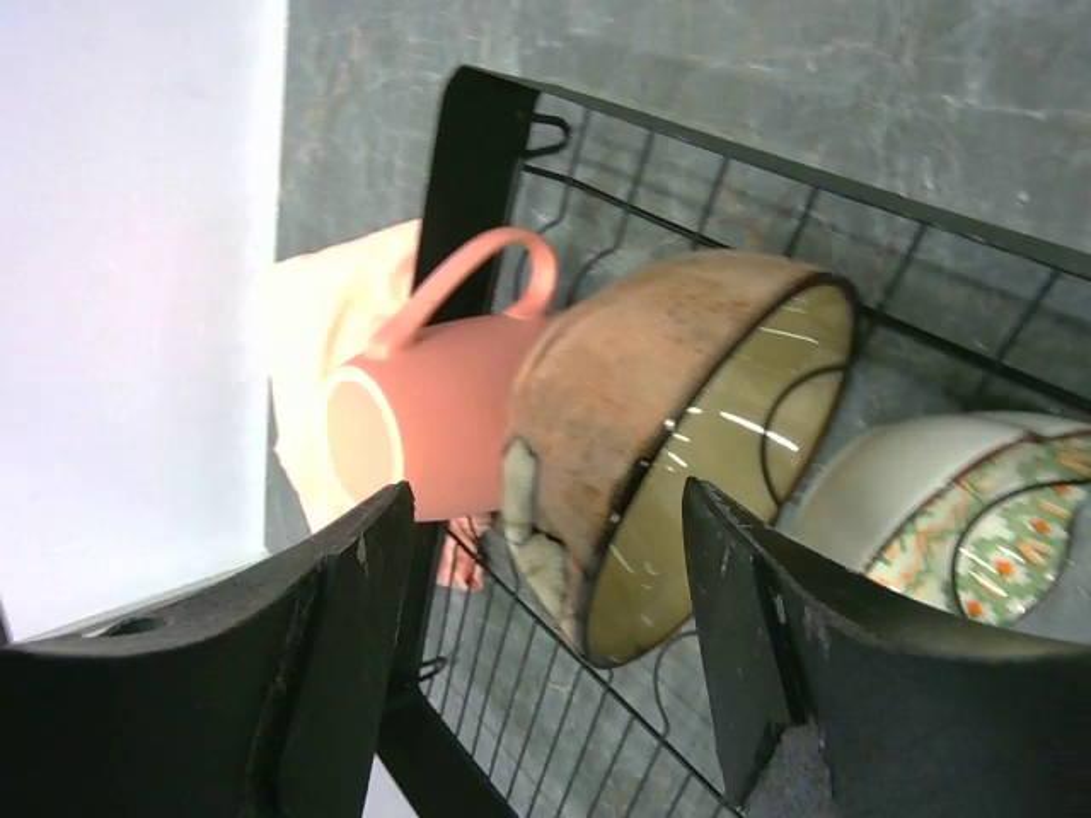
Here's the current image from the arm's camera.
Question: Tell me the distance from the camera to the pink mug. In metres, please. Tell me briefly.
Answer: It's about 0.226 m away.

Question: Looking at the brown bowl, how wide is it (metres)? Tell me briefly.
Answer: Close to 0.103 m.

Question: Given the brown bowl and the rack, return the one farther from the camera. Tell me briefly.
Answer: The rack is further.

Question: distance from the brown bowl seen at <699, 367> to the rack seen at <502, 725> (metres)? Tell me briefly.
Answer: I'd say 0.346 m.

